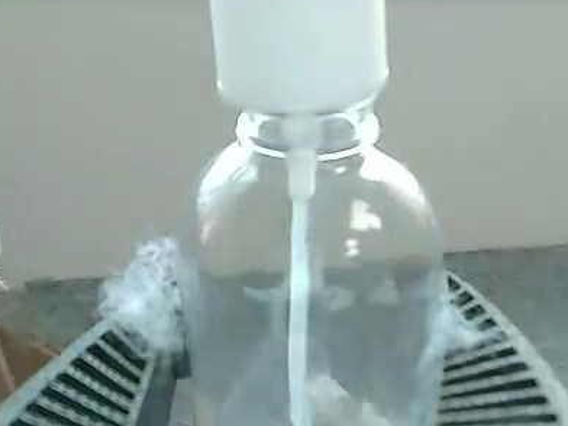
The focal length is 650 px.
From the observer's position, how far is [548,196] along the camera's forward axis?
0.555 meters

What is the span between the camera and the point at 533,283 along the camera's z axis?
508 millimetres

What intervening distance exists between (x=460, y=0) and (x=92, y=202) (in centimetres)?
29.7

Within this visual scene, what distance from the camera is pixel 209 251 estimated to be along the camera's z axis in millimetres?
102

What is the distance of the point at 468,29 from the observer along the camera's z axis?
48.2cm

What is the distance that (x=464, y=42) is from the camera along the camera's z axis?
0.485 m

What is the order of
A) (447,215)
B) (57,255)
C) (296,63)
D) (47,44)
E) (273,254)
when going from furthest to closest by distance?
(447,215), (57,255), (47,44), (273,254), (296,63)

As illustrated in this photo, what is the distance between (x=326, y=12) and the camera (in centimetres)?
7.3

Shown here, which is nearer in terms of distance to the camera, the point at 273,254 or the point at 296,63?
the point at 296,63

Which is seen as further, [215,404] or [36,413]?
[215,404]

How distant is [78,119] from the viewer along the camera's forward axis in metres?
0.436

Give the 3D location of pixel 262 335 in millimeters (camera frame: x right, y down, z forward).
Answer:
(-3, 19, 103)

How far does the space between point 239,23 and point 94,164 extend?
1.297ft

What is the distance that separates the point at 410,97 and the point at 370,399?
41.0cm

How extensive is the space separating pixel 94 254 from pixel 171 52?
0.519 ft

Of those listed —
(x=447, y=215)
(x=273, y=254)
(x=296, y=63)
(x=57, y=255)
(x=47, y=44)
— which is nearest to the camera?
(x=296, y=63)

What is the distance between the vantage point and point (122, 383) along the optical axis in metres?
0.094

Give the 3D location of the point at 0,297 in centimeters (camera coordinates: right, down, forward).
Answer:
(-12.7, 3.8, 28.5)

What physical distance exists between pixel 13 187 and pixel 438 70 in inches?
12.44

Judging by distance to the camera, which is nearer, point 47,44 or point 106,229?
point 47,44

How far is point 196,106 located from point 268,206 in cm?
37.0

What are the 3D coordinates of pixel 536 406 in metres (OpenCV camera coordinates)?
(0.032, 0.025, 0.089)

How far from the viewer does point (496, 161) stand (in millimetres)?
530
